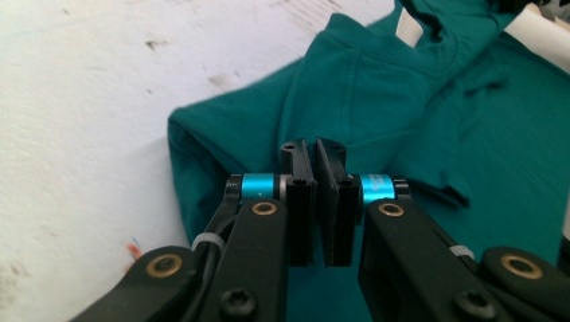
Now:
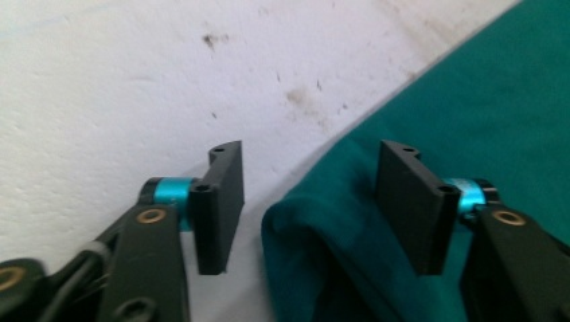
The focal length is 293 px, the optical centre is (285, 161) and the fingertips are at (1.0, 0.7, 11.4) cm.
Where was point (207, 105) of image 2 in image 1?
[145, 85]
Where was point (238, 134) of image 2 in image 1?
[168, 103]
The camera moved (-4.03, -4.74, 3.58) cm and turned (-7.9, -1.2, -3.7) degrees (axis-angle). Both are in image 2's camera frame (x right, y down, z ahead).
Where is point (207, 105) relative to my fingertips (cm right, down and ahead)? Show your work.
Same point in image 1: (145, 85)
Lens distortion: small
Corrected for the turn = (145, 85) rotated by (7.9, 1.2, 3.7) degrees = (153, 32)
Shift in y = 32 - 105 = -73 px
Pixels from centre = 32 - 161 = -129 px
Depth = (focal length * move down - pixels from centre * move ahead) / shift = (293 * (-4.74) - (-129) * 3.58) / (-73) = (-1388.82 - (-461.82)) / (-73) = -927 / (-73) = 12.7 cm
Right of the camera = (x - centre x) * depth / focal length = (207 - 285) * 12.7 / 293 = -3.4 cm
Down from the camera = (y - centre y) * depth / focal length = (105 - 161) * 12.7 / 293 = -2.4 cm
From the fingertips = (right, down, depth) - fingertips = (-3.4, -2.4, 12.7) - (1.0, 0.7, 11.4) = (-4.4, -3.1, 1.3) cm
If I closed now, would that point be between the fingertips? no
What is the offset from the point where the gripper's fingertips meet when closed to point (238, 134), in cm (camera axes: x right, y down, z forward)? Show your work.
Same point in image 1: (168, 103)
Lens distortion: small
Corrected for the turn = (168, 103) rotated by (7.9, 1.2, 3.7) degrees = (176, 53)
Shift in y = 53 - 134 = -81 px
Pixels from centre = 53 - 161 = -108 px
Depth = (focal length * move down - pixels from centre * move ahead) / shift = (293 * (-4.74) - (-108) * 3.58) / (-81) = (-1388.82 - (-386.64)) / (-81) = -1002.18 / (-81) = 12.4 cm
Right of the camera = (x - centre x) * depth / focal length = (238 - 285) * 12.4 / 293 = -2.0 cm
Down from the camera = (y - centre y) * depth / focal length = (134 - 161) * 12.4 / 293 = -1.1 cm
From the fingertips = (right, down, depth) - fingertips = (-2.0, -1.1, 12.4) - (1.0, 0.7, 11.4) = (-3.0, -1.8, 1.0) cm
If I closed now, would that point be between the fingertips? maybe
